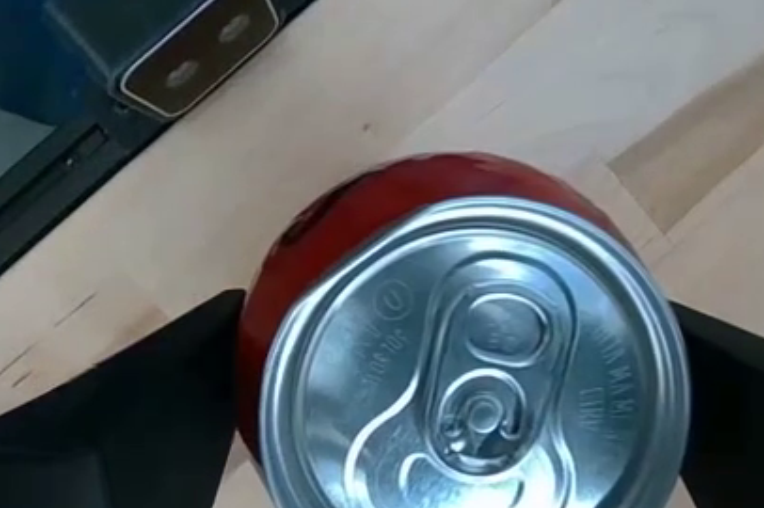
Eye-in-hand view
Operator: how far from the red can at x=471, y=381 are the gripper tips right now
A) 3.3 cm
B) 2.3 cm
Robot: A
